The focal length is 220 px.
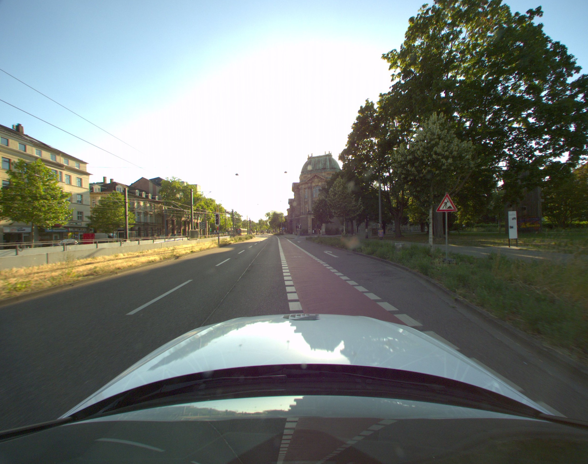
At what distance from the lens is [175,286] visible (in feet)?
20.0

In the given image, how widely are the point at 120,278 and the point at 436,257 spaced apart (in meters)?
12.4

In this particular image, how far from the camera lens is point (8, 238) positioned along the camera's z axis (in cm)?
3553

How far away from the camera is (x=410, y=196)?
10.9m

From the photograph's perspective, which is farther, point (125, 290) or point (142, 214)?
point (142, 214)

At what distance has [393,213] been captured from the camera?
30.1 m

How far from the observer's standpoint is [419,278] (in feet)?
23.1

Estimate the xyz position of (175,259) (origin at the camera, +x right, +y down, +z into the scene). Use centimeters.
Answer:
(-678, 159, 1216)

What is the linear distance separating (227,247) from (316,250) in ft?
29.8

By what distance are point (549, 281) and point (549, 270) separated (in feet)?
4.92

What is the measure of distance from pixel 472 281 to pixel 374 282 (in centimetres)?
227

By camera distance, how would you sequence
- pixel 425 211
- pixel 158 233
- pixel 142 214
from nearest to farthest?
pixel 425 211, pixel 142 214, pixel 158 233

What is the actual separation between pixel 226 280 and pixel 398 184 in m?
9.48

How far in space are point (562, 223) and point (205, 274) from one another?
5390cm

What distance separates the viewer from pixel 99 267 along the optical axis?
8.64 metres

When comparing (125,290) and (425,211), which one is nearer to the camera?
(125,290)

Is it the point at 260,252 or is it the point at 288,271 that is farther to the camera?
the point at 260,252

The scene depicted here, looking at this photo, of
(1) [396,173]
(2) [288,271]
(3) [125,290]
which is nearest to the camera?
(3) [125,290]

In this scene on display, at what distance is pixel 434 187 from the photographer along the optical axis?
35.4 feet

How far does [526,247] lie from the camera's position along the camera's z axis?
11.9 m

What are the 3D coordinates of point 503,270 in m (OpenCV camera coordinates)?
(5.52, 1.05, 5.92)

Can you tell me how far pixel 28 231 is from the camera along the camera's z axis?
1378 inches

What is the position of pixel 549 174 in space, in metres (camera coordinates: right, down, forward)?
(16.96, -3.77, 14.85)
